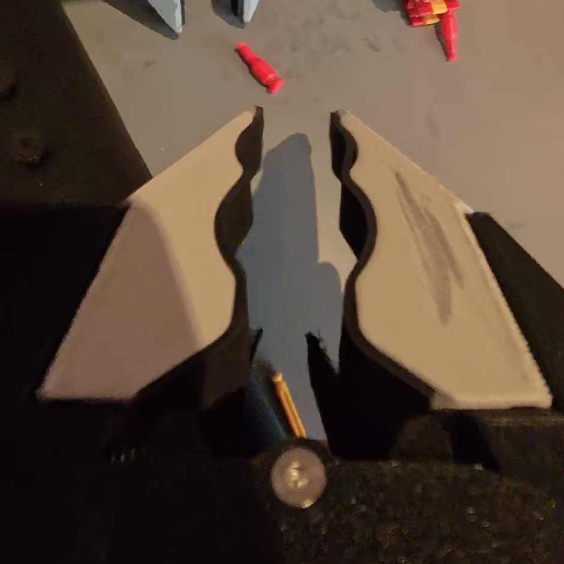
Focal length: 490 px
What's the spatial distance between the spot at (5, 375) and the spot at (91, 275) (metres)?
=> approx. 0.019 m
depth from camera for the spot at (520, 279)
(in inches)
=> approx. 3.2 in
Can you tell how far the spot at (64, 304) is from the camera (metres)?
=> approx. 0.079 m
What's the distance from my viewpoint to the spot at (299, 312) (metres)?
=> approx. 0.170 m
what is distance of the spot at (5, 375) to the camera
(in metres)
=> approx. 0.072 m
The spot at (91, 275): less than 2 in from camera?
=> no
